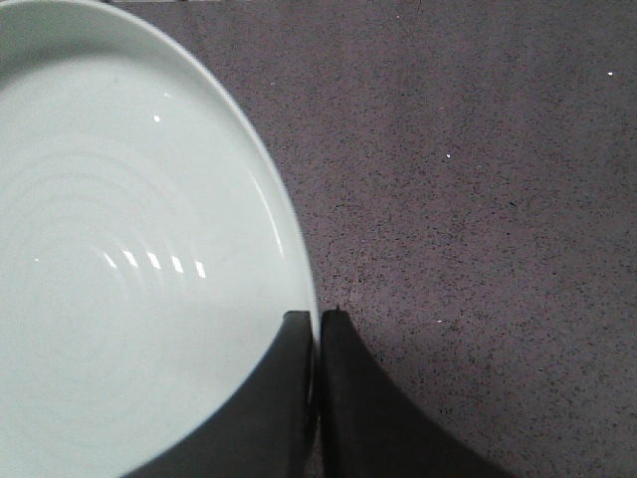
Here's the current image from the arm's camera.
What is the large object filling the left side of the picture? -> It is a plate.
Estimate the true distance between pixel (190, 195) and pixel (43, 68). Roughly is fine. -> About 0.07 m.
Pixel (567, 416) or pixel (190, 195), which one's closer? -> That's pixel (190, 195).
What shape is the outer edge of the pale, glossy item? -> Its outer edge is curved and rounded.
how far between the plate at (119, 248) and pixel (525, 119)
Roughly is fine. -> My estimate is 0.47 m.
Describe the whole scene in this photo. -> A pale, glossy plate is held upright by a dark gripper at the bottom of the view. Behind it is a dark, purplish-brown speckled surface with a few small light specks on it.
